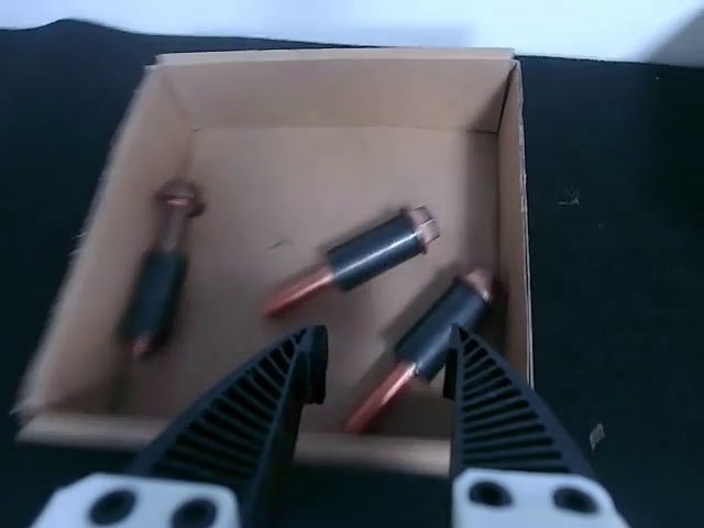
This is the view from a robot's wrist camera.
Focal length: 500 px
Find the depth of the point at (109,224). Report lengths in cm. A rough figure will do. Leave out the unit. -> 19
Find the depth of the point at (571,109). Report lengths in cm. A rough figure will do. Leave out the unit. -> 23
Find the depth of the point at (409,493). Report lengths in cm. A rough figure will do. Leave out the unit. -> 18
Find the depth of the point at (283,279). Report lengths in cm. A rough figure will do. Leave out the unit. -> 21
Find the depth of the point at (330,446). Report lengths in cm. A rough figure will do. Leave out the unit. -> 15
